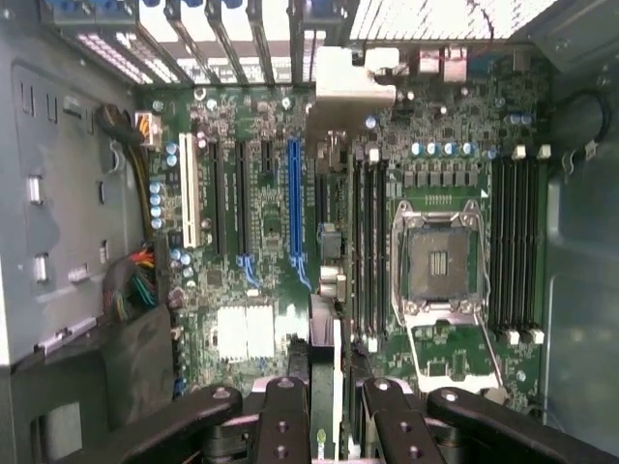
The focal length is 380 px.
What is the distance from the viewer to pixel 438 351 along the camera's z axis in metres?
0.319

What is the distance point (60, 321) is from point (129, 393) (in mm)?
57

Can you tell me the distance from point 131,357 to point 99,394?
1.28 inches

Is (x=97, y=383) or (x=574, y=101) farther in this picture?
(x=574, y=101)

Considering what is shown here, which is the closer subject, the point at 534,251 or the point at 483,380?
the point at 483,380

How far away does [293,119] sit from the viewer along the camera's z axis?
29.9 cm

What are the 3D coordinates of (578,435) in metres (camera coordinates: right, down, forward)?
(0.202, 0.149, 0.282)

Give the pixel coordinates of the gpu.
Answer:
[326,338]

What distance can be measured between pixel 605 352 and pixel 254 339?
0.823ft

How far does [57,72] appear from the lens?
0.201 meters

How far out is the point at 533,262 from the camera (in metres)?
0.310

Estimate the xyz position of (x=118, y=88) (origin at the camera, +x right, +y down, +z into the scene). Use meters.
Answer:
(-0.134, -0.104, 0.266)

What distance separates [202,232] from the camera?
0.303 meters

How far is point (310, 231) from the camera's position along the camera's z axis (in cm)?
30.5

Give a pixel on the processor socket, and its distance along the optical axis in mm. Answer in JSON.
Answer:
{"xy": [437, 256], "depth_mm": 310}

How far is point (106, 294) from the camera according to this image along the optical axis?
239mm

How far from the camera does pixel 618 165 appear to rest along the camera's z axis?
0.242 metres

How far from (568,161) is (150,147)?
0.319m

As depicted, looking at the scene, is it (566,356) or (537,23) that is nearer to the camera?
(537,23)
